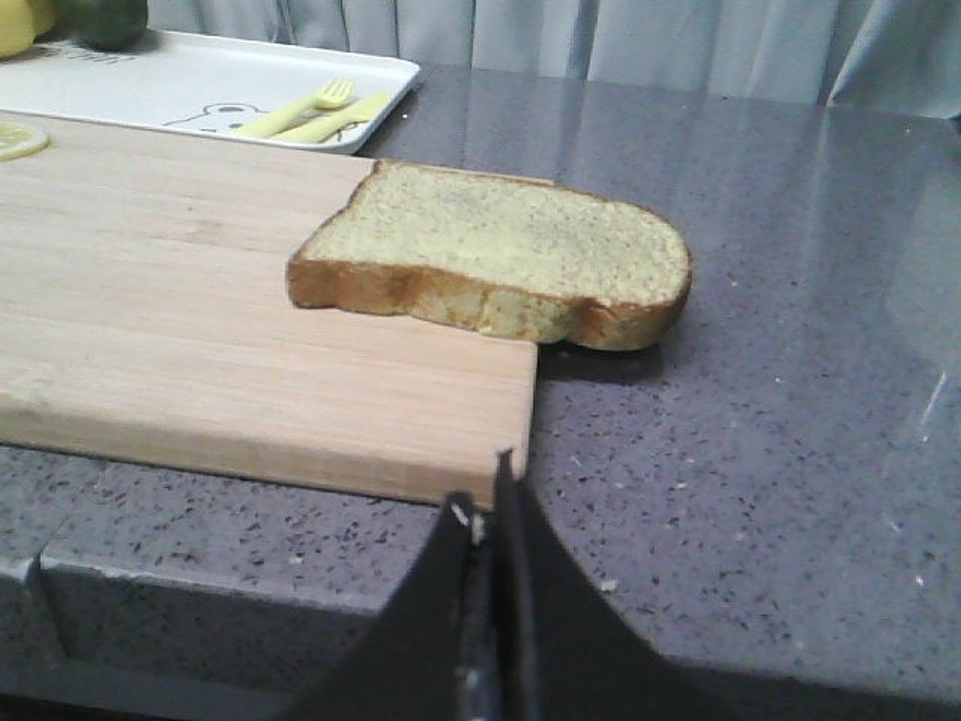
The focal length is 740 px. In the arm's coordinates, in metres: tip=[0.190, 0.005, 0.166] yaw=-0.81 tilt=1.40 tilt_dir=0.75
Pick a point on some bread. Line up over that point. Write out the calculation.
Bread: pixel (499, 256)
Where the gripper would land: below the image
Gap right in the image ≈ 0.006 m
Gap up in the image ≈ 0.171 m
Image right, in the arm's axes = (cos(yaw), sin(yaw)) = (cos(-0.81), sin(-0.81)) = (0.689, -0.724)
Image up, in the arm's axes = (-sin(yaw), cos(yaw)) = (0.724, 0.689)
Move = gap right × image right + gap up × image up = 0.006 × (0.689, -0.724) + 0.171 × (0.724, 0.689) = (0.128, 0.113) m
New position = tip + move = (0.190, 0.005) + (0.128, 0.113) = (0.318, 0.118) m
Length of the move = √(0.128² + 0.113²) = 0.171 m
Lined up before moving (within 0.02 m)? 0.171 ≥ 0.02, so no
